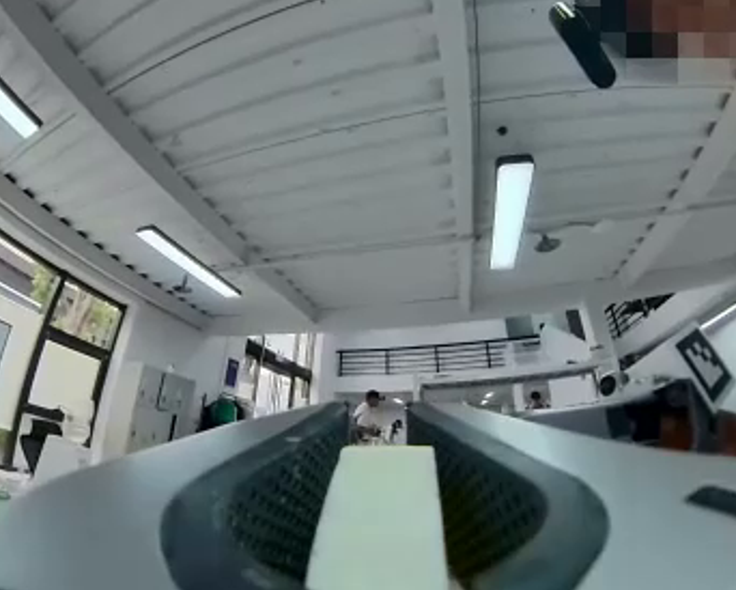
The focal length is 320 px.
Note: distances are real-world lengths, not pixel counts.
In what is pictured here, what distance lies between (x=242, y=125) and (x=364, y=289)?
237.4cm

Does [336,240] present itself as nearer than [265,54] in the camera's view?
No

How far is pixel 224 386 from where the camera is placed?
5255mm

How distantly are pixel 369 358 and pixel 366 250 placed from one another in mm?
6495

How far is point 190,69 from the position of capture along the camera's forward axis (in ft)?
4.410

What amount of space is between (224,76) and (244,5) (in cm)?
41.1

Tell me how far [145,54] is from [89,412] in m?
3.258

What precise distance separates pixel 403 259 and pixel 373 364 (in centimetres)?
622.9

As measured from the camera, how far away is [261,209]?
245.8cm

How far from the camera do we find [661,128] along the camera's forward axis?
153.0 centimetres

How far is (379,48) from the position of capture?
128.5cm

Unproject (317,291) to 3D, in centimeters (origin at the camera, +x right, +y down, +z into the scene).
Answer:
(-60.0, -3.3, 385.9)

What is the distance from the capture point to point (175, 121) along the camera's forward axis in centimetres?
164.2

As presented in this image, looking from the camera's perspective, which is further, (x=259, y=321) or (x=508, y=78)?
(x=259, y=321)

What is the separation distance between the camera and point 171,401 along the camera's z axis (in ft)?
11.838

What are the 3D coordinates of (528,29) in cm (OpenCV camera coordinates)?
(76.7, -122.4, 113.6)

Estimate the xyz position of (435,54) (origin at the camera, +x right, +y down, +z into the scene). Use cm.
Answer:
(33.5, -115.3, 130.6)

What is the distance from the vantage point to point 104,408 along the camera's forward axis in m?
3.195

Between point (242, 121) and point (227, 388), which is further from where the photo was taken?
point (227, 388)

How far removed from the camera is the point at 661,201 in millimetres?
2178

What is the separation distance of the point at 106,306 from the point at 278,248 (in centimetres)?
258.5

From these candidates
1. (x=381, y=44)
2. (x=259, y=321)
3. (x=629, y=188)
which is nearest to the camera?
(x=381, y=44)

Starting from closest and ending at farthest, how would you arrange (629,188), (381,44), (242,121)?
(381,44) < (242,121) < (629,188)
